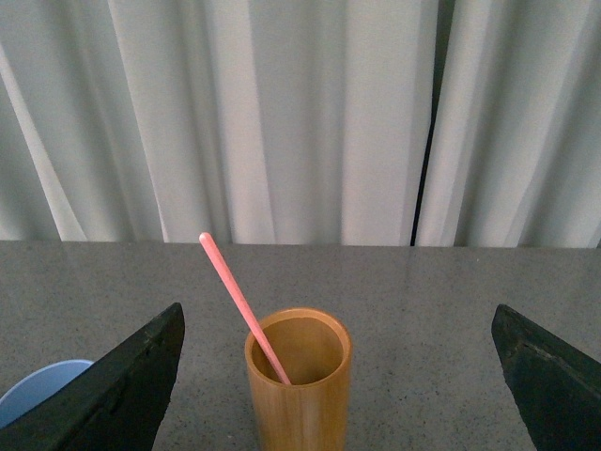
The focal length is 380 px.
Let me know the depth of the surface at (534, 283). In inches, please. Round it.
22
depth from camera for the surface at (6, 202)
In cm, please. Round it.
65
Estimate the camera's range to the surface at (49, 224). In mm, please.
685
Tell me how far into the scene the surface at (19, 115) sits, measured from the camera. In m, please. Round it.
0.53
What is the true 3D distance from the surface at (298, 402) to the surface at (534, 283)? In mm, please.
460
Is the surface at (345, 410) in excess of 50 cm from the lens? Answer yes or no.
No
